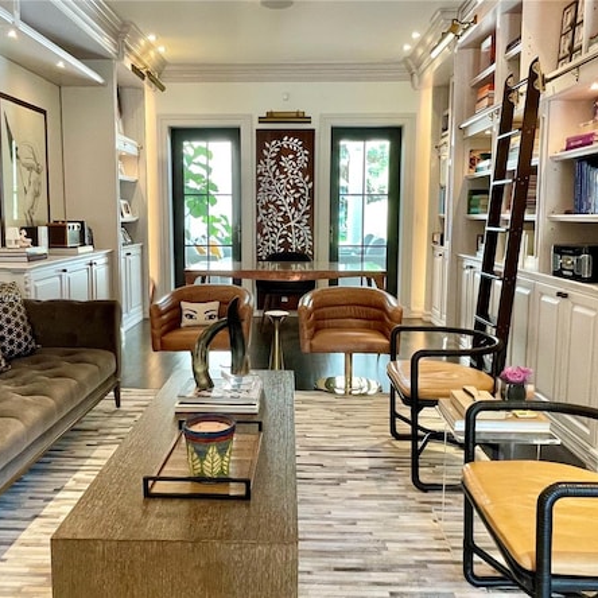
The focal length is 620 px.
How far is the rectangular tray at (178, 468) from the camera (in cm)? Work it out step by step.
Endpoints: (142, 477), (253, 479)
True size ≈ 31.9 cm
Size in the image = √((253 - 142)² + (479 - 477)²) = 111 px
Distance = focal length · true size / size in the image = 620 · 31.9 / 111 = 178.2 cm
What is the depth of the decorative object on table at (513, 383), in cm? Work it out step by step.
Endpoints: (515, 366), (515, 400)
True size ≈ 13.0 cm
Size in the image = 400 - 366 = 34 px
Distance = focal length · true size / size in the image = 620 · 13.0 / 34 = 237.1 cm
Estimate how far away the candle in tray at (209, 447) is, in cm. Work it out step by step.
Endpoints: (209, 415), (209, 477)
True size ≈ 18.1 cm
Size in the image = 477 - 415 = 62 px
Distance = focal length · true size / size in the image = 620 · 18.1 / 62 = 181.0 cm
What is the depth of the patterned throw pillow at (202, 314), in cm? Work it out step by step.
Endpoints: (181, 314), (218, 314)
True size ≈ 27.0 cm
Size in the image = 218 - 181 = 37 px
Distance = focal length · true size / size in the image = 620 · 27.0 / 37 = 452.4 cm
